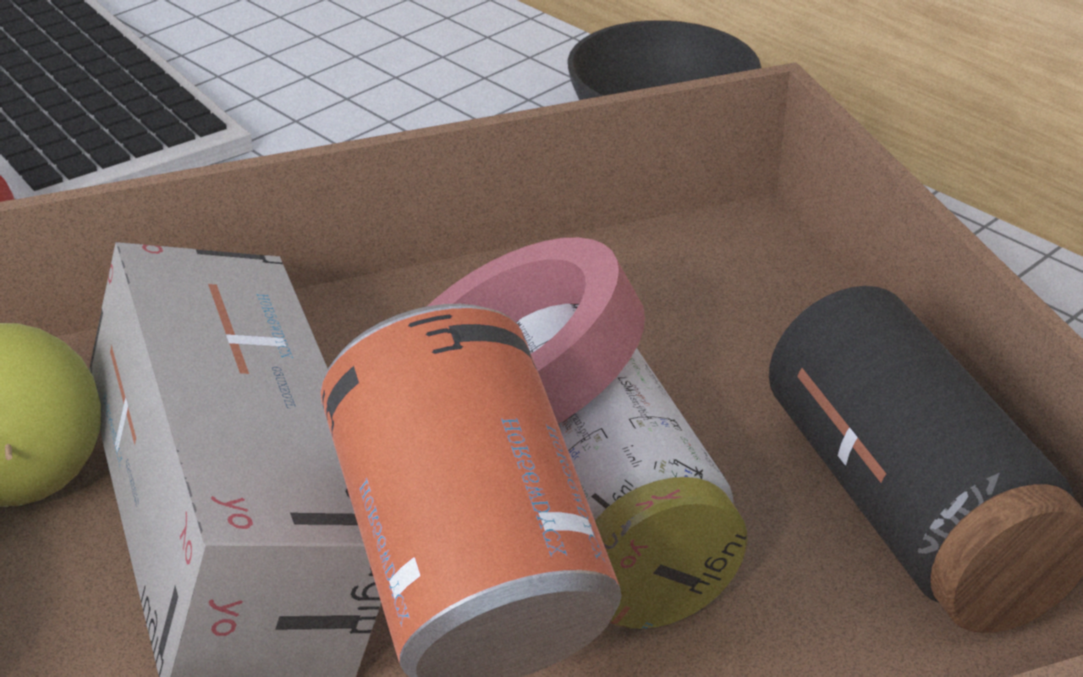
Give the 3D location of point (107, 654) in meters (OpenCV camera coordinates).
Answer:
(-0.163, 0.118, 0.629)

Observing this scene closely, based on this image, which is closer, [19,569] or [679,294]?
[19,569]

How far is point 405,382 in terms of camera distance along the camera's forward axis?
0.544 metres

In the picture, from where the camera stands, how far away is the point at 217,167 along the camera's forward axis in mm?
772

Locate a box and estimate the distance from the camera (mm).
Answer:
(228,469), 589 mm

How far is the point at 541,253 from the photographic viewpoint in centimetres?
69.7

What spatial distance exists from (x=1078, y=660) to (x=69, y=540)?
389 mm

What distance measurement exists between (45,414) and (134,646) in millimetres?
98

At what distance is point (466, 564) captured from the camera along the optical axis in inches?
20.09

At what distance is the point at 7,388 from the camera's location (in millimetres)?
650

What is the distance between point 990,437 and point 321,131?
0.460 m

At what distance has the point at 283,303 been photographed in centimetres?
69.4

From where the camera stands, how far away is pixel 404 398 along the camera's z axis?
0.541m

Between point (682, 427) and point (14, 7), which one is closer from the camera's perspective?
point (682, 427)

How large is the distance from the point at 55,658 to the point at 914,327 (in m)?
0.360

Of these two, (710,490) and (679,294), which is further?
(679,294)

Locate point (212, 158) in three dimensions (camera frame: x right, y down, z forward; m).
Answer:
(-0.179, -0.098, 0.914)

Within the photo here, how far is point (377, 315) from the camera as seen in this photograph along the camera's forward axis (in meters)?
0.802
